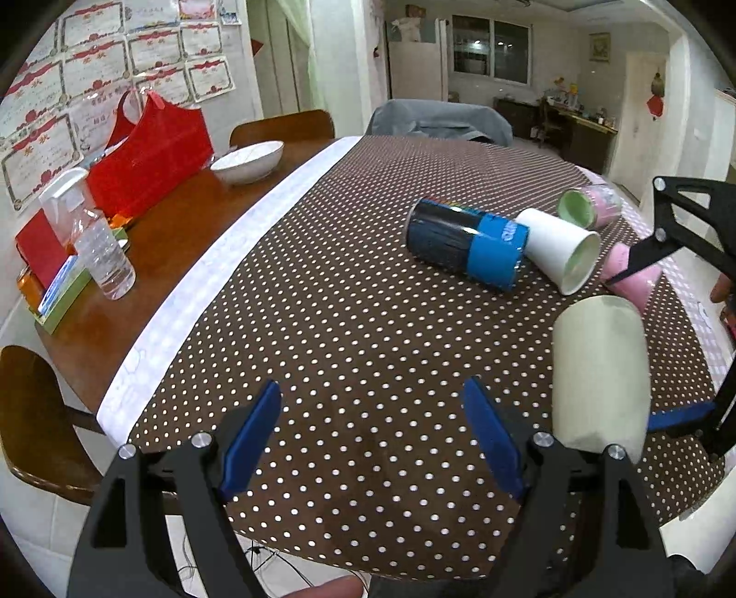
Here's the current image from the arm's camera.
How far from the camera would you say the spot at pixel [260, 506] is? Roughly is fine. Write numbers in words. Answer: fourteen centimetres
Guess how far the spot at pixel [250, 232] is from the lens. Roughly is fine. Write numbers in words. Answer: thirty-six centimetres
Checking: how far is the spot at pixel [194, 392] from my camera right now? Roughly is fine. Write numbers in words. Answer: twenty centimetres
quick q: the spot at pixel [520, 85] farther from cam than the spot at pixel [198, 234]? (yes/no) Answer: yes
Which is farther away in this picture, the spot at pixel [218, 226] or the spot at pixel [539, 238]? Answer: the spot at pixel [218, 226]
